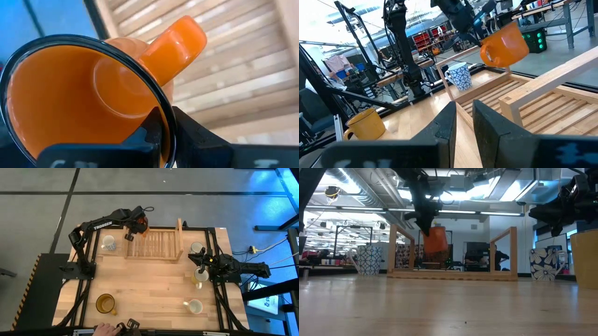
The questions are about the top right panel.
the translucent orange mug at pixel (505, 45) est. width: 126 mm
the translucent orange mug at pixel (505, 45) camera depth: 399 mm
